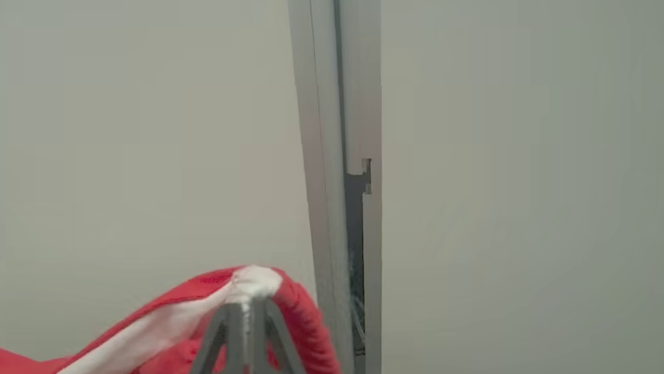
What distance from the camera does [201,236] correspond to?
0.501 metres

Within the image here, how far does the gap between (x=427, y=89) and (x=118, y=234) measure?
379 millimetres

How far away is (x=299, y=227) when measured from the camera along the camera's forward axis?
1.560ft

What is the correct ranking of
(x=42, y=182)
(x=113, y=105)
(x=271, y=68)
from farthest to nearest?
(x=42, y=182)
(x=113, y=105)
(x=271, y=68)

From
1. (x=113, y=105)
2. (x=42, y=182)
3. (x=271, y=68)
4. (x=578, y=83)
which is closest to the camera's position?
(x=578, y=83)

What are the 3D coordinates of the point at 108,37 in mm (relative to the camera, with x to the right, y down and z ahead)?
(-227, -154, 455)

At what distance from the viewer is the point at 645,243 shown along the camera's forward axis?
421 mm

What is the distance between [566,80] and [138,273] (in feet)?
1.564

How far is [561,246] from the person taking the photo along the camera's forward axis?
0.438 meters

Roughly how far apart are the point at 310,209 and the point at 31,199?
375 millimetres

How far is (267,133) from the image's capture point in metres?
0.454

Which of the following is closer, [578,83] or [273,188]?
[578,83]

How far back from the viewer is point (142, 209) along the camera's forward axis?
0.506 meters

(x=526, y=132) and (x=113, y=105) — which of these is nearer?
(x=526, y=132)

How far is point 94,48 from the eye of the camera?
0.461 metres

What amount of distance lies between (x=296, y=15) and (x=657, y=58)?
27.0cm

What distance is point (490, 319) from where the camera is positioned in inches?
18.67

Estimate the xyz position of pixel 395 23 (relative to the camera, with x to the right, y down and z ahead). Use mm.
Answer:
(48, -132, 417)

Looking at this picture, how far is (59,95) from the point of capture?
0.483 metres

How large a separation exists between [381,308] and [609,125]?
0.251 meters

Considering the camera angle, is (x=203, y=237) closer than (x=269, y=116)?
No

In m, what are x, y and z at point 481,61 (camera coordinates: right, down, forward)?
(0.115, -0.097, 0.413)

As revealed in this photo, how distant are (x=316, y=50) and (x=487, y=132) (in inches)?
6.39
